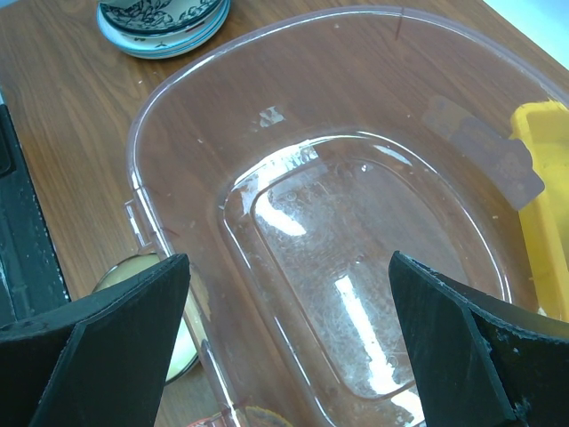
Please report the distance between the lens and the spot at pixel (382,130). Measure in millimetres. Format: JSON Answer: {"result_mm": 439}
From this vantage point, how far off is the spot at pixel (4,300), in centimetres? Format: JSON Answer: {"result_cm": 41.4}
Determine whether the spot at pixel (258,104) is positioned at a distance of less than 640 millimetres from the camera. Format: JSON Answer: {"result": true}
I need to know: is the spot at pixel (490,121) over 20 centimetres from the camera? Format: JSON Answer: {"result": true}
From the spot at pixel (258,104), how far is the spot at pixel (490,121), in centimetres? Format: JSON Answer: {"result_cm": 23.4}
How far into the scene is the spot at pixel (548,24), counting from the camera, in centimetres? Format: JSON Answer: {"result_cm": 48.5}
